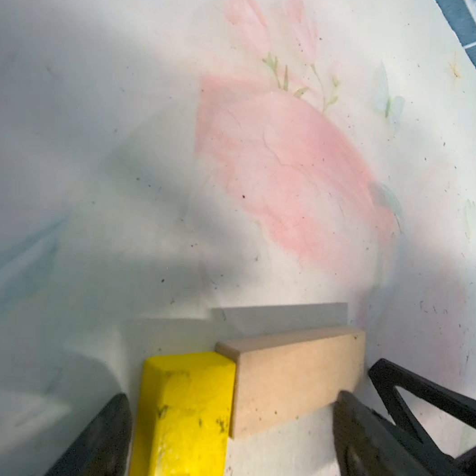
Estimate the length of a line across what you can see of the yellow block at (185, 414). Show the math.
Real size ≈ 3.2 cm
Edge pixels: (138, 410), (231, 419)
Apparent size = √((231 - 138)² + (419 - 410)²) = 93 px
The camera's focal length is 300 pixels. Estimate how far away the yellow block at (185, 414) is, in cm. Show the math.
Distance = focal length · real size / apparent size = 300 · 3.2 / 93 = 10.3 cm
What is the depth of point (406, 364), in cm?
22.4
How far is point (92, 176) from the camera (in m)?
0.09
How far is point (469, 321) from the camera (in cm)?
31.8
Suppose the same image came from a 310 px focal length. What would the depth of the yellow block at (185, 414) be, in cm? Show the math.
Distance = focal length · real size / apparent size = 310 · 3.2 / 93 = 10.7 cm
